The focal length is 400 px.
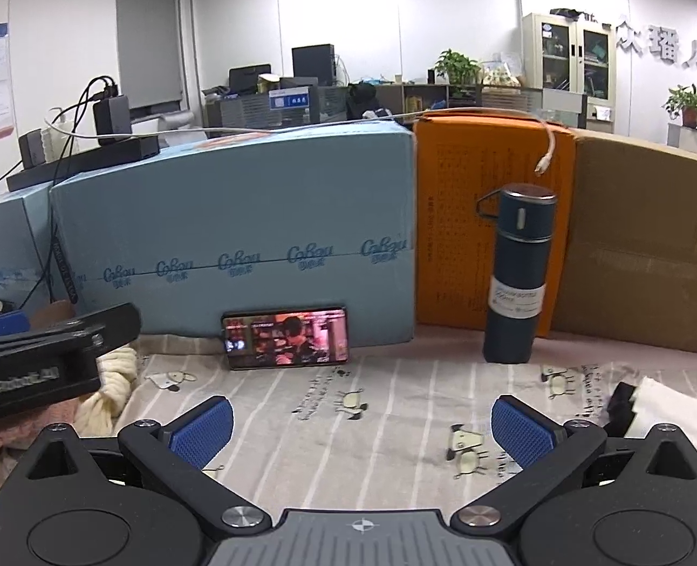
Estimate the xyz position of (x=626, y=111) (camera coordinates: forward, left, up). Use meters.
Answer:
(3.326, -3.025, 1.930)

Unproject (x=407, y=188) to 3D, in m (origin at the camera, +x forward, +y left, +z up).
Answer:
(0.435, -0.065, 0.105)

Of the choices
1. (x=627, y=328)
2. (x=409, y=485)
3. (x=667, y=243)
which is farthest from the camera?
(x=627, y=328)

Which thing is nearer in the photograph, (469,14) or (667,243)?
(667,243)

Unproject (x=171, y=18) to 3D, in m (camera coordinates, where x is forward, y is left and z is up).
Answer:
(3.579, 2.069, 3.099)

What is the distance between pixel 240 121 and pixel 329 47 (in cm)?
179.8

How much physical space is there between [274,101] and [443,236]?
2.57 metres

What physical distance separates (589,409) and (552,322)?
166mm

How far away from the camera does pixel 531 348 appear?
0.46 meters

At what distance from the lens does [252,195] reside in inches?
16.95

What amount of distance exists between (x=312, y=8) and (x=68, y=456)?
190.16 inches

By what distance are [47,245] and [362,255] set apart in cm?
45.5

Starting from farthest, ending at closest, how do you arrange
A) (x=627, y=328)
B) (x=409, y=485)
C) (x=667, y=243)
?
(x=627, y=328) → (x=667, y=243) → (x=409, y=485)

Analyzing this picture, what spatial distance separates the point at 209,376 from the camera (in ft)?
1.57

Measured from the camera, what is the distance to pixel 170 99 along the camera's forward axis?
3921 millimetres

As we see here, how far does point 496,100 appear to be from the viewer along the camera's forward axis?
8.736 ft

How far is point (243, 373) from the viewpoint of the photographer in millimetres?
488

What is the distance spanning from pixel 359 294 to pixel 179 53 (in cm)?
479.8

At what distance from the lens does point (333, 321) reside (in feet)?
1.61

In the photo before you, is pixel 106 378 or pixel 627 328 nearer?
pixel 106 378

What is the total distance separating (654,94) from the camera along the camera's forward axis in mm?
3118

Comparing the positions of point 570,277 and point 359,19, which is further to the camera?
point 359,19

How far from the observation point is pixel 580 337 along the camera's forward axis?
0.50 m
